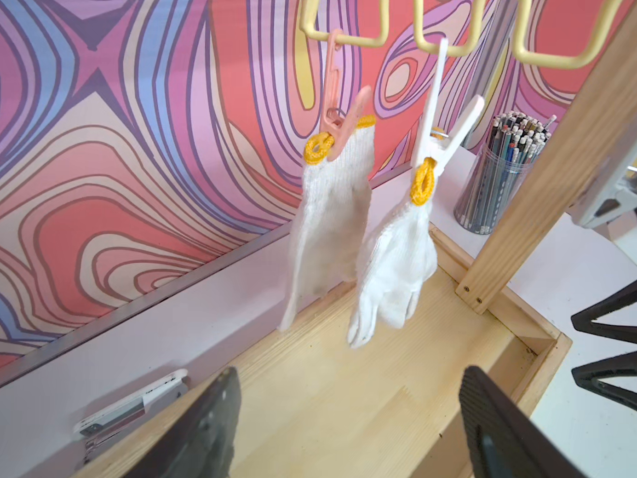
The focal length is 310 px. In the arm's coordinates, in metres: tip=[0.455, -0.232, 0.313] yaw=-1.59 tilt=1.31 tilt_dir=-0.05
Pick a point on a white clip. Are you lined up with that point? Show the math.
White clip: at (614, 195)
Where the gripper would land if it went straight down: below the image
Gap right in the image ≈ 0.180 m
Gap up in the image ≈ 0.122 m
Image right, in the arm's axes = (cos(yaw), sin(yaw)) = (cos(-1.59), sin(-1.59)) = (-0.019, -1.000)
Image up, in the arm's axes = (-sin(yaw), cos(yaw)) = (1.000, -0.019)
Move = gap right × image right + gap up × image up = 0.180 × (-0.019, -1.000) + 0.122 × (1.000, -0.019) = (0.119, -0.182) m
Goal = tip + move = (0.455, -0.232) + (0.119, -0.182) = (0.574, -0.414) m
Length of the move = √(0.119² + (-0.182)²) = 0.217 m
Lined up (within 0.02 m)? 0.217 ≥ 0.02, so no
